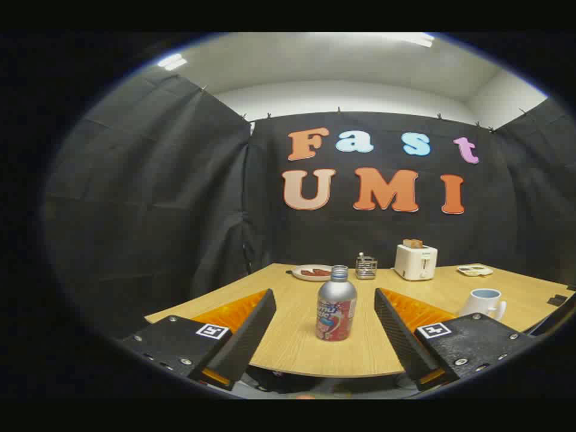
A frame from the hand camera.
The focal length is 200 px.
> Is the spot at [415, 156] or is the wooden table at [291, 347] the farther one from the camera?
spot at [415, 156]
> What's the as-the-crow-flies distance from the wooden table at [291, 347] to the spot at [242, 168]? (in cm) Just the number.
109.4
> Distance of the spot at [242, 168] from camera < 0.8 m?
nope
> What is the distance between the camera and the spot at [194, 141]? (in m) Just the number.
0.879
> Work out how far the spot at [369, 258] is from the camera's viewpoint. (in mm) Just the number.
715
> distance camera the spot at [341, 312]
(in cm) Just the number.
28.4
